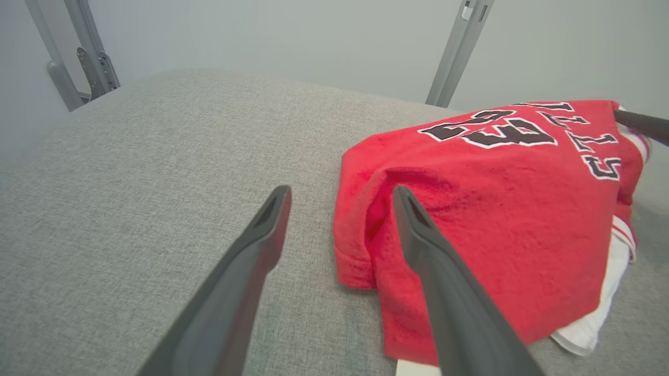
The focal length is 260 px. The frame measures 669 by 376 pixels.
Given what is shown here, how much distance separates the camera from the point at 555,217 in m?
0.152

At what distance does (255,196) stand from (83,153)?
0.555 ft

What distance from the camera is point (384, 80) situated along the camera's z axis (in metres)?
0.680

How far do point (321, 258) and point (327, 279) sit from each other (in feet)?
0.050

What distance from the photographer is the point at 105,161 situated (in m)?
0.217

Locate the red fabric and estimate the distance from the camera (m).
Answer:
(496, 209), 0.156 m

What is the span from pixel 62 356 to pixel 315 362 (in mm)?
132

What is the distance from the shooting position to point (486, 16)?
0.566 m

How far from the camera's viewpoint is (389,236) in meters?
0.155

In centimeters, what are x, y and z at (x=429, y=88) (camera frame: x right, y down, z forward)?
(25.6, -24.6, 68.0)

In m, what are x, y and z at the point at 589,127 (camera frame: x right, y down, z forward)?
(0.231, -0.048, 0.221)

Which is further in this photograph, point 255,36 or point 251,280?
point 255,36

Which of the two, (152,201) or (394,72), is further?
(394,72)

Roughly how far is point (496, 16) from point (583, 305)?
65.2cm

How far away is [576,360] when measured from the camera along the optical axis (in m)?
0.145

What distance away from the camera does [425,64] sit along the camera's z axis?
0.644 m

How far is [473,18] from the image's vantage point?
57.1cm

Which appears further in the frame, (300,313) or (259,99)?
(259,99)
